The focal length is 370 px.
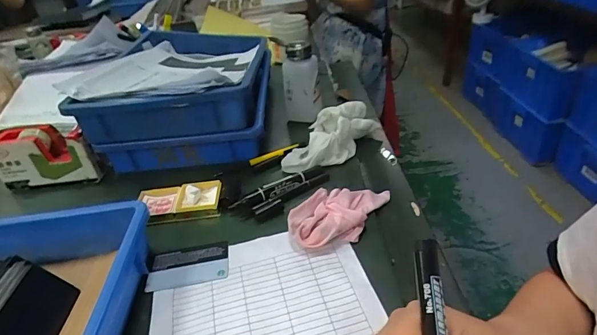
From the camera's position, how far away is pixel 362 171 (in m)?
0.514

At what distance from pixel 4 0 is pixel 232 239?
169.1cm

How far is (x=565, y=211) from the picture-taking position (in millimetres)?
1365

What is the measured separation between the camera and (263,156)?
538 mm

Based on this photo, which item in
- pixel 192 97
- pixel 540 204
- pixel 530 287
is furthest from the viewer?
pixel 540 204

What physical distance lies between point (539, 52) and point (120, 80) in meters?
1.700

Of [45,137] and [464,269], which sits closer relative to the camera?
[45,137]

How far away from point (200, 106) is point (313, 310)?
0.285 m

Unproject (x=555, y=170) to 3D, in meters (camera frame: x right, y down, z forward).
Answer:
(1.055, 0.013, 1.523)

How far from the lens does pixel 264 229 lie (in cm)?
43.1

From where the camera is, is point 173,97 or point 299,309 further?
point 173,97

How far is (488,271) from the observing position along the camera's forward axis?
3.985 ft

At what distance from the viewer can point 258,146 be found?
528 mm

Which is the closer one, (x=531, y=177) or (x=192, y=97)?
(x=192, y=97)

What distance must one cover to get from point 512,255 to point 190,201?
1198mm

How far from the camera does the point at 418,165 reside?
1.628 metres

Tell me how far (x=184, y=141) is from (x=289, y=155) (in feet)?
0.480

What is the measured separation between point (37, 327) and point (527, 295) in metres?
0.447

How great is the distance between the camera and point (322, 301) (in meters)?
0.350

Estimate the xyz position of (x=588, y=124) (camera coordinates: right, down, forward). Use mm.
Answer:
(1028, -153, 1318)

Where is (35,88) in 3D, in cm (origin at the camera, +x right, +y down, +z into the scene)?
(-51.2, -15.4, 72.4)

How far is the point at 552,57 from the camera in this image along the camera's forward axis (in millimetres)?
1567

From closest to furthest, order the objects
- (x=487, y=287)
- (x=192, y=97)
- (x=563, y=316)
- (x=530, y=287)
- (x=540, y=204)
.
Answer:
(x=563, y=316), (x=530, y=287), (x=192, y=97), (x=487, y=287), (x=540, y=204)
